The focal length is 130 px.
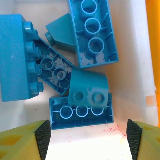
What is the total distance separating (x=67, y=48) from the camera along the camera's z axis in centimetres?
13.5

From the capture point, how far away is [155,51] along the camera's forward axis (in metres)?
0.086

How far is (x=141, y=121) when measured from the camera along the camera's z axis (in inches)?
3.53

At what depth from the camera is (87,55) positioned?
10.7cm

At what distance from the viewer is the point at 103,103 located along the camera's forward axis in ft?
0.370

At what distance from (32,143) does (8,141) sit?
0.047 feet

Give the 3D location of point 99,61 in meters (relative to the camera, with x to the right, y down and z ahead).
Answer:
(0.016, -0.015, 0.105)

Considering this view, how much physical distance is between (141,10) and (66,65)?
0.081 m

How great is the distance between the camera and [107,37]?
0.341ft

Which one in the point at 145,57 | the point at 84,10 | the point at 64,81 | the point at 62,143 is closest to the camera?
the point at 145,57

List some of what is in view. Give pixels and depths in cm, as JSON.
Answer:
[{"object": "white bin", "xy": [132, 66], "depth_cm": 9.2}]

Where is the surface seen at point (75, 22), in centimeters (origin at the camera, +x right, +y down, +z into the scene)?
(-0.4, -4.6, 10.4)

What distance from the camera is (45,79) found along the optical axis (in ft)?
0.430

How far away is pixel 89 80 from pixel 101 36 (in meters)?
0.038

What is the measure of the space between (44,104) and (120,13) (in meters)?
0.121

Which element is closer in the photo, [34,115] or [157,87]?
[157,87]

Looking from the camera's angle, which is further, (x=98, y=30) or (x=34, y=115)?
(x=34, y=115)

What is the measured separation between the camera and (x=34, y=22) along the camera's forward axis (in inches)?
6.04
